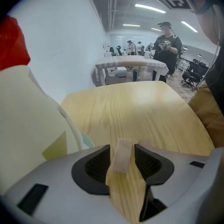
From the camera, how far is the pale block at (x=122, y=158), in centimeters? 10.4 cm.
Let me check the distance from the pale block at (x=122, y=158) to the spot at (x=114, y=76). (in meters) 2.602 m.
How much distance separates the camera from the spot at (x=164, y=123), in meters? 0.155 m.
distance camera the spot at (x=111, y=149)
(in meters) 0.146 m.
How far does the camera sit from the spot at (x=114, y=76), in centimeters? 229.9 cm.
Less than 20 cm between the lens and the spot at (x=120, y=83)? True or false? False.
